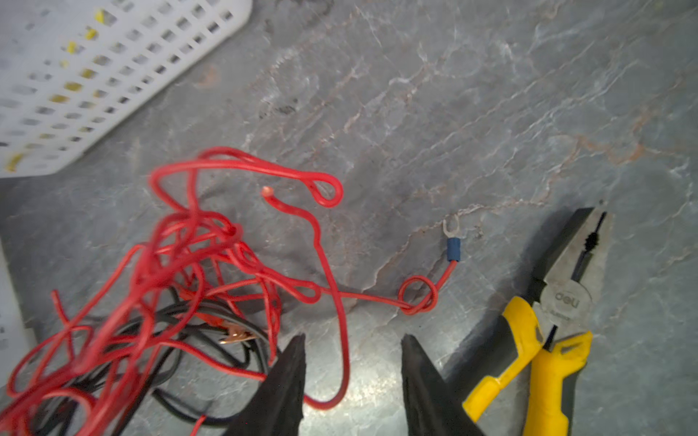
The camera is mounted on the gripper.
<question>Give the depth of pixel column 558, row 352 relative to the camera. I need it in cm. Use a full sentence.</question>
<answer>Relative to the camera, pixel column 558, row 352 sits at a depth of 11.0 centimeters.</answer>
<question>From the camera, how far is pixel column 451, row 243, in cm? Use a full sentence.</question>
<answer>From where the picture was taken, pixel column 451, row 243 is about 12.9 centimeters away.</answer>
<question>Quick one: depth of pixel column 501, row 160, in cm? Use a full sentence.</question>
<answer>The z-distance from the camera to pixel column 501, row 160 is 13.5 centimeters.</answer>
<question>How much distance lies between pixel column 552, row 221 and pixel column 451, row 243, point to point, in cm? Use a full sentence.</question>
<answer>In the real scene, pixel column 552, row 221 and pixel column 451, row 243 are separated by 5.4 centimeters, point to point.</answer>
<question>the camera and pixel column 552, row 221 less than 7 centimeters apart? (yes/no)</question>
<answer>no</answer>
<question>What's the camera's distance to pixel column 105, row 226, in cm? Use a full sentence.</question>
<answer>Measured from the camera, pixel column 105, row 226 is 18.1 centimeters away.</answer>
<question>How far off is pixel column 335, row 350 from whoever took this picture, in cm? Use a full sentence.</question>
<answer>In this image, the depth of pixel column 335, row 350 is roughly 14.5 centimeters.</answer>
